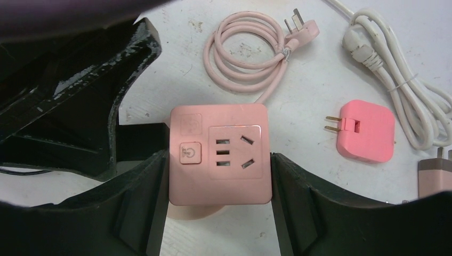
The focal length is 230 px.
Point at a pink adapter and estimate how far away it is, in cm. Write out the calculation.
Pixel: (220, 175)
Opposite edges: (169, 156), (269, 153)
Apparent span = √((269 - 169)² + (156 - 153)²) = 100 px
Actual span ≈ 5.8 cm
Distance from the camera = focal length · actual span / apparent span = 230 · 5.8 / 100 = 13.3 cm
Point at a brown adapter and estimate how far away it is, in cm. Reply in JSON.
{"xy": [434, 167], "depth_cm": 23.7}
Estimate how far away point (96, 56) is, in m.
0.096
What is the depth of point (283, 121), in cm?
26.1
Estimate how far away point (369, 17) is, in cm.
25.7
